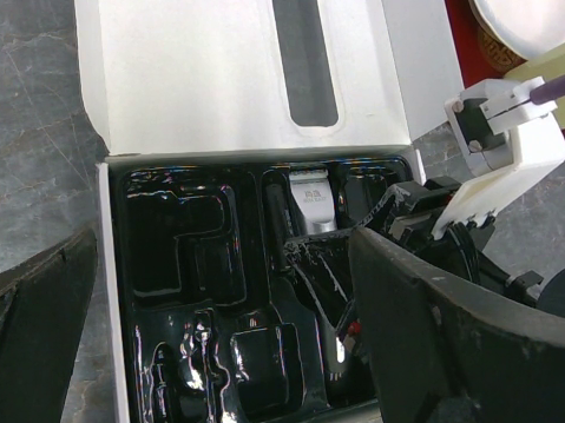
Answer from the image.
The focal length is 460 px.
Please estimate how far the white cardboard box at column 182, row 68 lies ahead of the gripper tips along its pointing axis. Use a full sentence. The fingertips would come level with the white cardboard box at column 182, row 68 after a forward move of 203 millimeters.
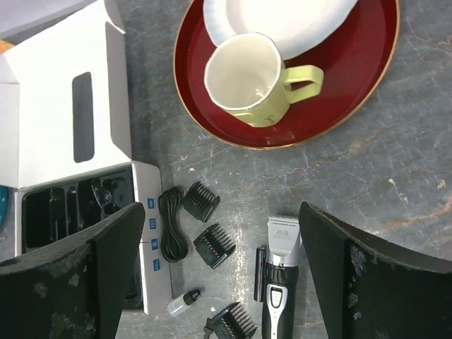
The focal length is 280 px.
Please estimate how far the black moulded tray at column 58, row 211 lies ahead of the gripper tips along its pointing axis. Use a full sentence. The fingertips would come level with the black moulded tray at column 58, row 211 after a forward move of 177 millimeters.
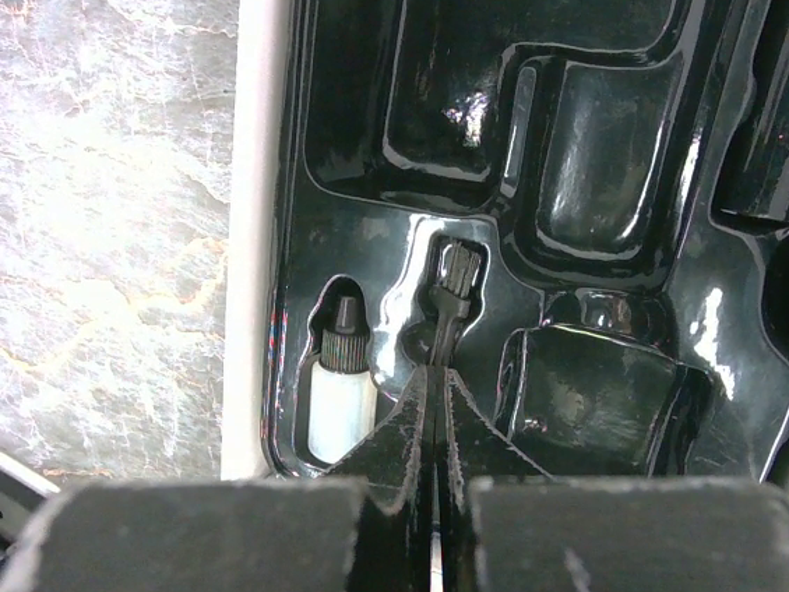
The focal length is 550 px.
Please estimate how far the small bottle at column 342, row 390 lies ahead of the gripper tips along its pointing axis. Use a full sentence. The fingertips would come level with the small bottle at column 342, row 390 after a forward move of 6 millimeters.
